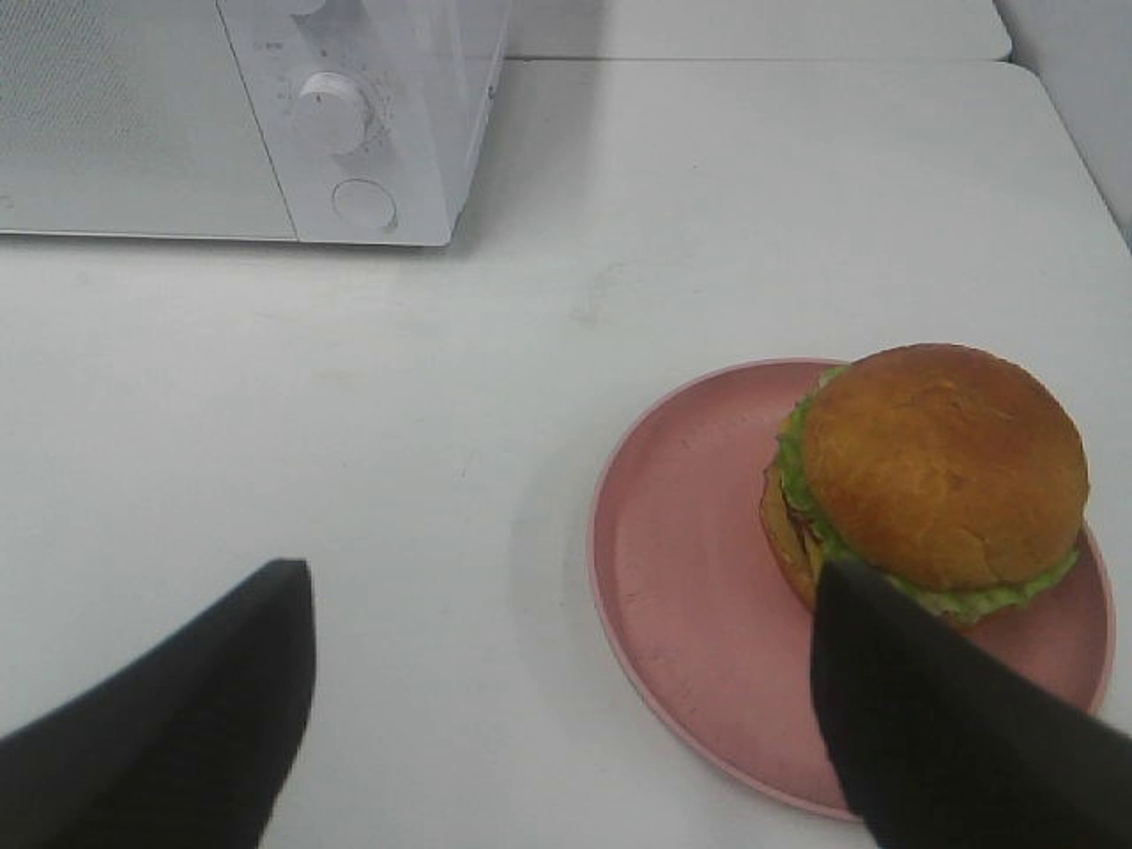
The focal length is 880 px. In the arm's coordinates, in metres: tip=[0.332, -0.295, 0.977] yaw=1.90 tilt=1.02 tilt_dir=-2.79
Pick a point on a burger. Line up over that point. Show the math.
Burger: pixel (938, 460)
Spot straight below the gripper: below the picture
Gap right in the picture ~ 0.129 m
Gap up in the picture ~ 0.122 m
Picture right, in the arm's axes = (cos(yaw), sin(yaw)) = (cos(1.90), sin(1.90)) = (-0.323, 0.946)
Picture up, in the arm's axes = (-sin(yaw), cos(yaw)) = (-0.946, -0.323)
Move = gap right * picture right + gap up * picture up = 0.129 * (-0.323, 0.946) + 0.122 * (-0.946, -0.323) = (-0.157, 0.083) m
Goal = tip + move = (0.332, -0.295) + (-0.157, 0.083) = (0.175, -0.212) m
Distance to move = sqrt((-0.157)**2 + 0.083**2) = 0.178 m
Already lined up (within 0.02 m)? 0.178 >= 0.02, so no
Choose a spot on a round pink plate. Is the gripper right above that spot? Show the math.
Round pink plate: pixel (690, 549)
Spot straight below the gripper: below the picture
Gap right in the picture ~ 0.052 m
Gap up in the picture ~ 0.137 m
Picture right, in the arm's axes = (cos(yaw), sin(yaw)) = (cos(1.90), sin(1.90)) = (-0.323, 0.946)
Picture up, in the arm's axes = (-sin(yaw), cos(yaw)) = (-0.946, -0.323)
Move = gap right * picture right + gap up * picture up = 0.052 * (-0.323, 0.946) + 0.137 * (-0.946, -0.323) = (-0.146, 0.005) m
Goal = tip + move = (0.332, -0.295) + (-0.146, 0.005) = (0.186, -0.290) m
Distance to move = sqrt((-0.146)**2 + 0.005**2) = 0.146 m
Lined up (within 0.02 m)? 0.146 >= 0.02, so no
